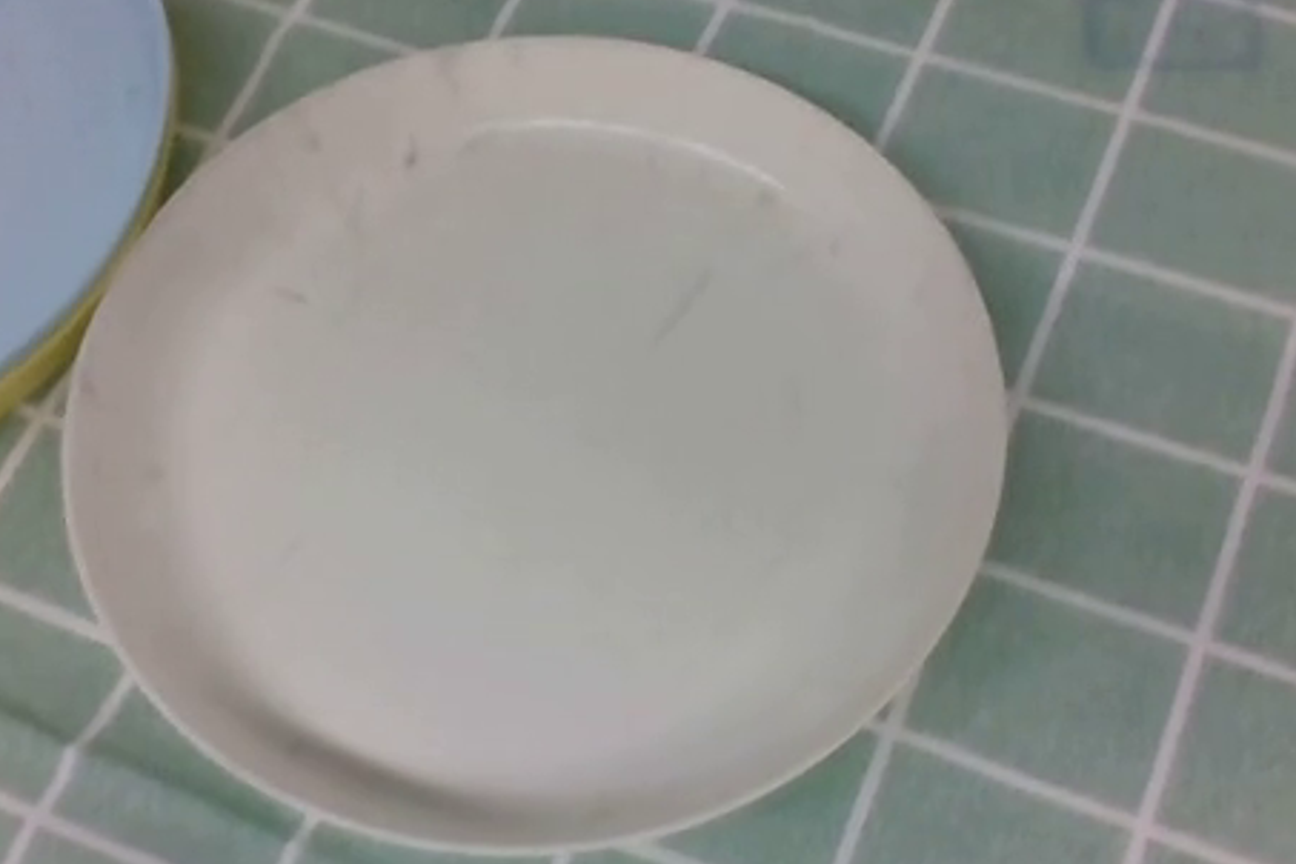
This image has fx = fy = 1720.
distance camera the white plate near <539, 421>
Around 0.371 meters.

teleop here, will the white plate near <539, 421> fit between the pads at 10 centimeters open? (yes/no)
No

